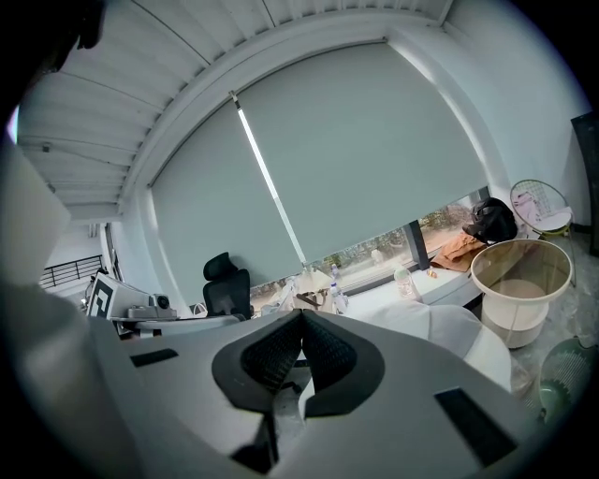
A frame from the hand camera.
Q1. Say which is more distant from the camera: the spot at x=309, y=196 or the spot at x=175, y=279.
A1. The spot at x=175, y=279.

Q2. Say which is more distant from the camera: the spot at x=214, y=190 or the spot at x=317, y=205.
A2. The spot at x=214, y=190.

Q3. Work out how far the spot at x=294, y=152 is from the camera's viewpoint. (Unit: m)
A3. About 0.943 m.

